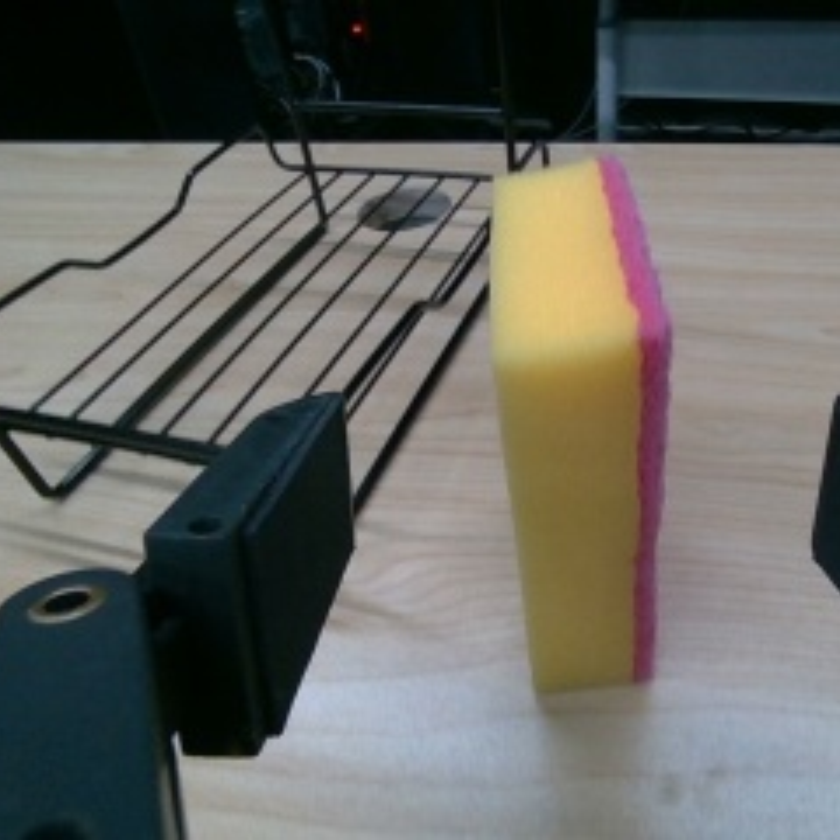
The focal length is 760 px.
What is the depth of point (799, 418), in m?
0.26
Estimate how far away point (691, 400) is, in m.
0.27
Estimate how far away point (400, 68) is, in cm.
167.5
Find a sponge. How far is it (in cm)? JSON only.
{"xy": [579, 320], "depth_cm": 12.4}
